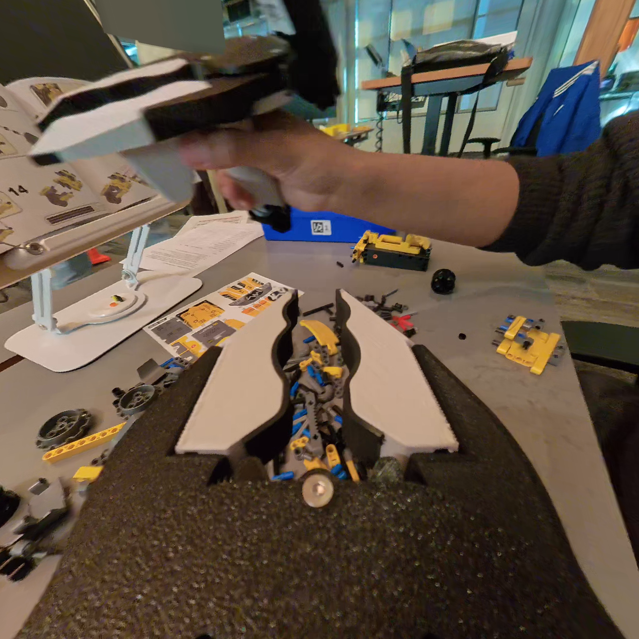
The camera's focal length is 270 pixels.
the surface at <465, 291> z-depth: 38 centimetres
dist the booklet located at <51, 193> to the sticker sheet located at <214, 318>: 20 centimetres
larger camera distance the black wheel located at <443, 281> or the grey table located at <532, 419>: the black wheel
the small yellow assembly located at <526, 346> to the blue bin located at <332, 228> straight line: 39 centimetres
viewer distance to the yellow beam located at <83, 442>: 23 centimetres
